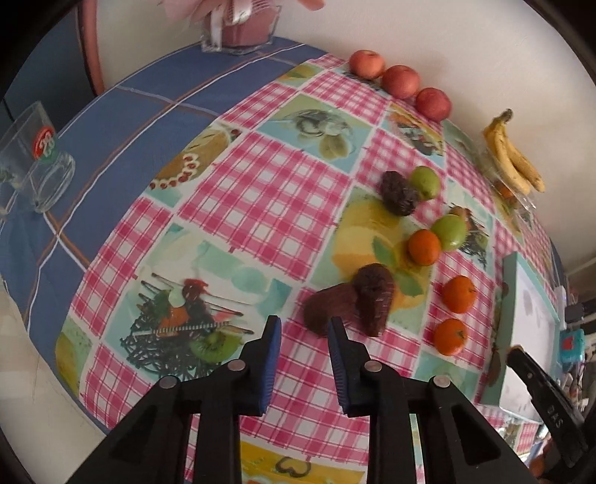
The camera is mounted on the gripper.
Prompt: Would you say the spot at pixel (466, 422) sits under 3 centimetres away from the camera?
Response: no

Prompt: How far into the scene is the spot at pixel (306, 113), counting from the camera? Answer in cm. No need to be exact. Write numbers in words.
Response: twenty-five centimetres

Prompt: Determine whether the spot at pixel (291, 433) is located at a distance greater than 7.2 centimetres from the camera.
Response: yes

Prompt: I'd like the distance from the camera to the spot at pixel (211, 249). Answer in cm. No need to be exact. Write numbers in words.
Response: seventeen centimetres

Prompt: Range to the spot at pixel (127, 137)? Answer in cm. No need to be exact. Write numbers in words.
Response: eighteen centimetres

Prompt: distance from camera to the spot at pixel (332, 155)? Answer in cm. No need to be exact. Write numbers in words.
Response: twenty-three centimetres

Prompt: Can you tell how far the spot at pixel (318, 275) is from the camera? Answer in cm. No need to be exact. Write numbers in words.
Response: eighteen centimetres

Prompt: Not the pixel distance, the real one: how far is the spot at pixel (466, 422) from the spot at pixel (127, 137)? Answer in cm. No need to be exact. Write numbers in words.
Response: thirty-five centimetres

